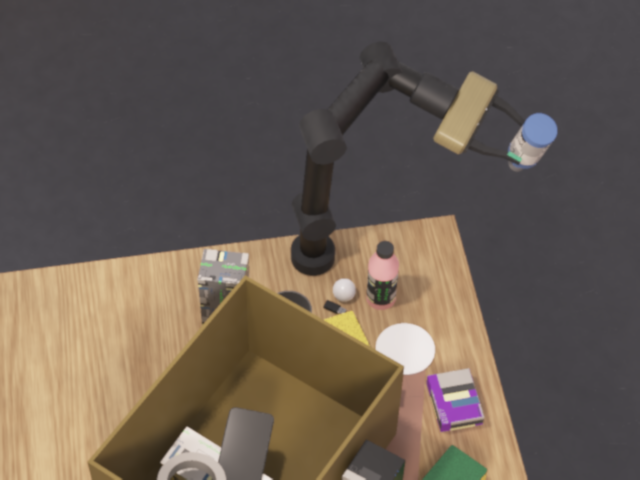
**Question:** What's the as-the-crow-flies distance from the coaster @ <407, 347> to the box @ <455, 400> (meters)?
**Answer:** 0.14

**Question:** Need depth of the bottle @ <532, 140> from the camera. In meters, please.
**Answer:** 2.49

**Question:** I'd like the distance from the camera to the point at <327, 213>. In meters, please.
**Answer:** 2.52

